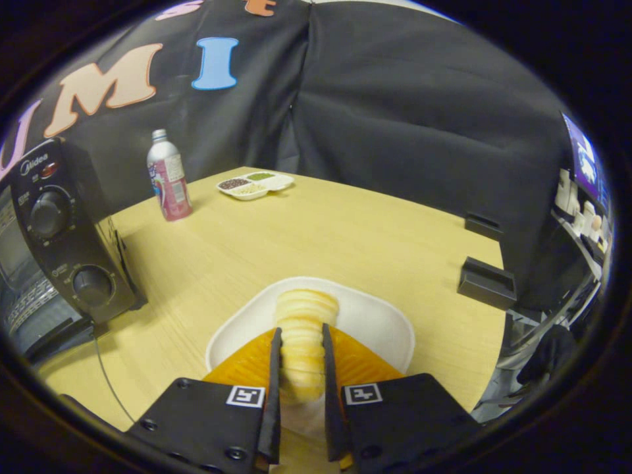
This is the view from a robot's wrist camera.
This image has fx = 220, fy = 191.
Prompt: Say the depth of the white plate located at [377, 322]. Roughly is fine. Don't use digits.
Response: One hundred sixty millimetres

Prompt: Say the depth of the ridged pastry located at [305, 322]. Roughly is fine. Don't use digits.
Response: One hundred twenty-six millimetres

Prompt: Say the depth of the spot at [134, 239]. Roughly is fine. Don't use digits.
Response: Two hundred ninety-four millimetres

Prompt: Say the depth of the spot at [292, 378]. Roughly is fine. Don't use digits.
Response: Eighty-six millimetres

